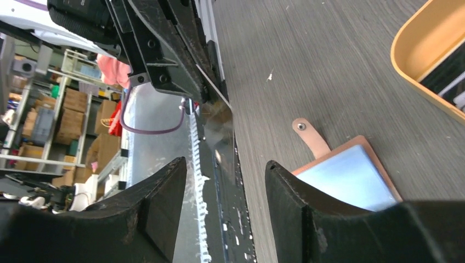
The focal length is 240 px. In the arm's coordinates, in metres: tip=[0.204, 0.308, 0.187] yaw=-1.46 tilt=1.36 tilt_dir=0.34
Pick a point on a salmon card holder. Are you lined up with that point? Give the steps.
Salmon card holder: at (346, 172)
Going straight down, the gripper lands at: (342, 191)
Offset right in the picture ≈ 0.014 m
Offset up in the picture ≈ 0.016 m
Picture right, in the arm's axes = (cos(yaw), sin(yaw)) = (cos(-1.46), sin(-1.46)) = (0.111, -0.994)
Picture up, in the arm's axes = (-sin(yaw), cos(yaw)) = (0.994, 0.111)
Move = offset right · picture right + offset up · picture up = 0.014 · (0.111, -0.994) + 0.016 · (0.994, 0.111) = (0.017, -0.012) m
New position = tip + move = (0.204, 0.308) + (0.017, -0.012) = (0.221, 0.296) m
Distance to move = √(0.017² + (-0.012)²) = 0.021 m
Lined up (within 0.02 m)? 0.021 ≥ 0.02, so no
